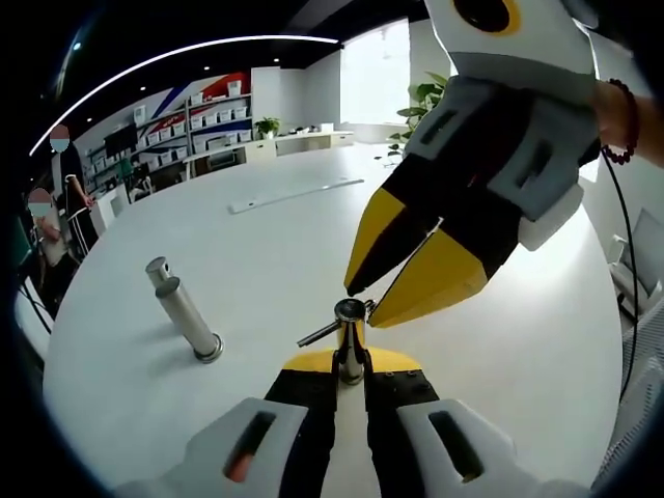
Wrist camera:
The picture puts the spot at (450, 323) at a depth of 15.4 cm.
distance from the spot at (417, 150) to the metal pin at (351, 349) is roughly 9.8 cm
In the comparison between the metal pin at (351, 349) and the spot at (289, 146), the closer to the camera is the metal pin at (351, 349).
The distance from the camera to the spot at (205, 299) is 17.7 cm.
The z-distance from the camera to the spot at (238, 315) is 16.3 cm.
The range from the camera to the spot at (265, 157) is 247.4 cm.
